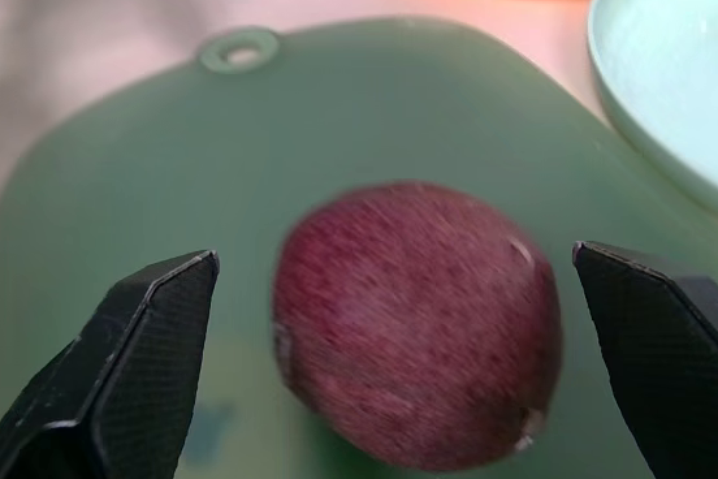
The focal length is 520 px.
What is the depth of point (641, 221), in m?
0.149
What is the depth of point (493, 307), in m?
0.086
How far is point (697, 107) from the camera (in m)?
0.172
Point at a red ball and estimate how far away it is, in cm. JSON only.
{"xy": [420, 337], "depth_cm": 8.4}
